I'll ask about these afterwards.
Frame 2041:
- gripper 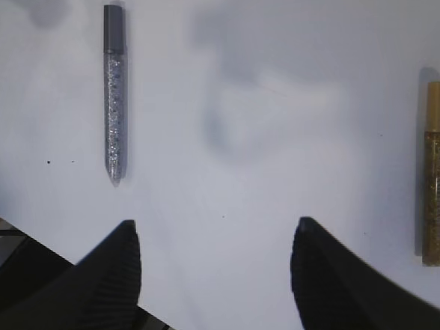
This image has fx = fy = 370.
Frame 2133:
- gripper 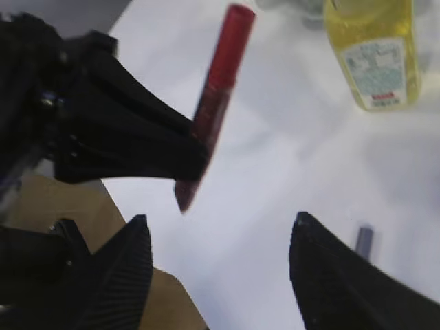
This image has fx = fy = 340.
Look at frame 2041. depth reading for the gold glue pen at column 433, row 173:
246 mm
